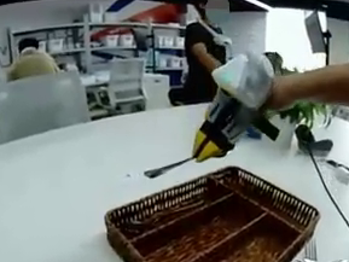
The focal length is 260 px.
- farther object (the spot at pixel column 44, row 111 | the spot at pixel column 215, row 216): spot at pixel column 44, row 111
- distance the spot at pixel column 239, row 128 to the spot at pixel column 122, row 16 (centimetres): 631.4
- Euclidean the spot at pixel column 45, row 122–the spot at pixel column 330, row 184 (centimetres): 115.6
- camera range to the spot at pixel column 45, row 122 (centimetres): 107.0
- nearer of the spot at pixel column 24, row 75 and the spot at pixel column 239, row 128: spot at pixel column 239, row 128
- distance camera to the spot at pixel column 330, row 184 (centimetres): 67.5
